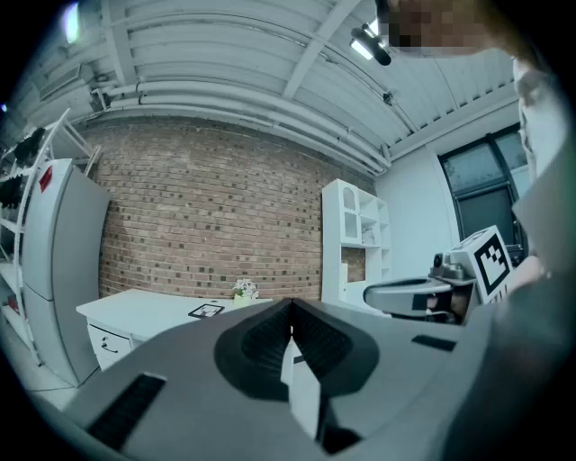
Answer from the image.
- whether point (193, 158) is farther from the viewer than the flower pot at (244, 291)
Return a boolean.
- True
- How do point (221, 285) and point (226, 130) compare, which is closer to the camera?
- Point (221, 285)
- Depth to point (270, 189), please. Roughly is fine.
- ~1.31 metres
